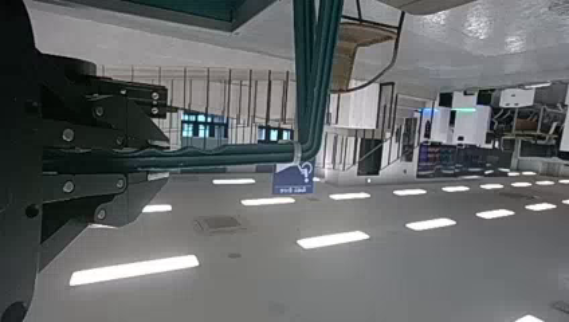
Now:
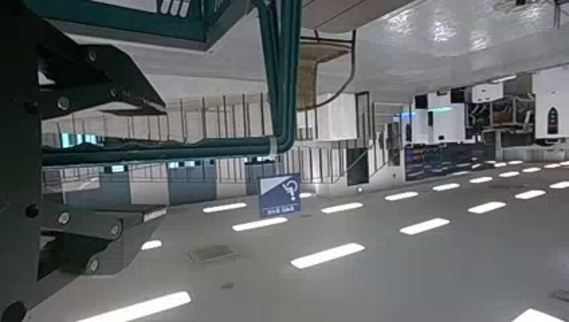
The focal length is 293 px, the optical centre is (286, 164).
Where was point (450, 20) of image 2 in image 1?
[496, 17]
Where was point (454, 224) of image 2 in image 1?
[460, 226]
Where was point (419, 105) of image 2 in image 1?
[443, 102]
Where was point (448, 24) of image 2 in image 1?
[494, 21]
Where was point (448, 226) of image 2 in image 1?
[454, 227]
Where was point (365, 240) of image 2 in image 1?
[371, 230]
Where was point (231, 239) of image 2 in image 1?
[239, 212]
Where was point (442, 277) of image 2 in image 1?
[443, 274]
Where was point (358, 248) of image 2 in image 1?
[364, 237]
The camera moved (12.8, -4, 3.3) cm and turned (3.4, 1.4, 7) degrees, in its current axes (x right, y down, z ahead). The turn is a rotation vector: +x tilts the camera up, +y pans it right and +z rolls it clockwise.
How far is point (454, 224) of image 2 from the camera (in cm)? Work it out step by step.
Same point in image 1: (460, 226)
Lens distortion: small
Without the rotation = (460, 226) rotated by (-3.4, -1.4, -7) degrees = (460, 222)
Disparity in x = 460 - 454 = 6 px, too small to triangulate
Depth by eye ~ 502.8 cm
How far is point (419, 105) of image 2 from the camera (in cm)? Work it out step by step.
Same point in image 1: (443, 102)
Lens distortion: small
Without the rotation = (443, 102) rotated by (-3.4, -1.4, -7) degrees = (425, 103)
Disparity in x = 425 - 419 = 6 px, too small to triangulate
Depth by eye ~ 593.0 cm
